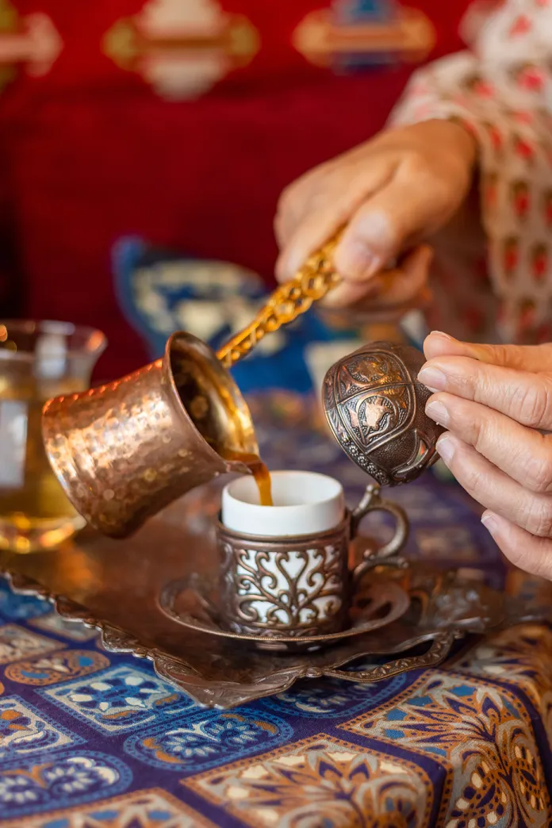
<question>Depth-wise, the brass pot handle at (286,303) or the ornate metal cup lid: which comes first?</question>
<answer>the ornate metal cup lid</answer>
<question>Let me know the depth of the surface at (28,529). I need it in m.</question>
<answer>0.742 m</answer>
<question>The surface at (220,694) vs the surface at (398,212), which is nearer the lens?</question>
<answer>the surface at (220,694)</answer>
<question>Give me the range from the camera to the white ceramic coffee cup at (289,507). I need it in m.</question>
<answer>0.610 m</answer>
<question>Report the depth value at the surface at (28,419). I need it in m.</question>
<answer>0.739 m</answer>
<question>Please determine how far apart the surface at (220,694) and the ornate metal cup lid at (381,412) are. I need it in m.</question>
<answer>0.138 m</answer>
